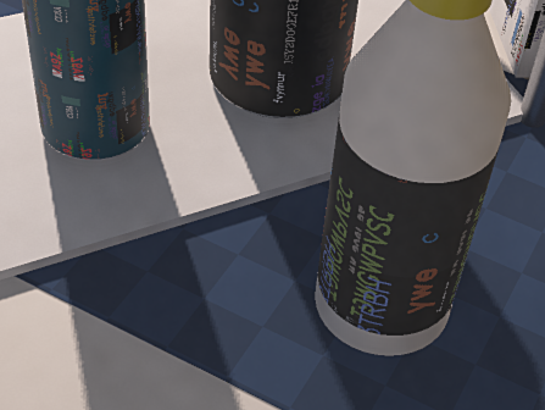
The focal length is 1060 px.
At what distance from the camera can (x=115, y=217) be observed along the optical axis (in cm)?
49.7

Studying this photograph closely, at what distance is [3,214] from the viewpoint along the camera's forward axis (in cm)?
49.4

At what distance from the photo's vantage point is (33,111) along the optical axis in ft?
1.776

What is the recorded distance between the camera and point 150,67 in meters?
0.569

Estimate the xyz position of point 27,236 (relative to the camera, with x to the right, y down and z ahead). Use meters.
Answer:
(-0.111, 0.014, 0.486)

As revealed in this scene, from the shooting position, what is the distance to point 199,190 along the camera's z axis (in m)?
0.511

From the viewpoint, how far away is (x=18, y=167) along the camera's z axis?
515 mm

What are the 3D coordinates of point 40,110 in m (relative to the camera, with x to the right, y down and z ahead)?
(-0.109, -0.045, 0.508)

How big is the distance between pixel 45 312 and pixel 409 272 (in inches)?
6.36

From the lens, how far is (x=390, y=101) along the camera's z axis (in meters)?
0.364

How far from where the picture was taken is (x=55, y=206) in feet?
1.638
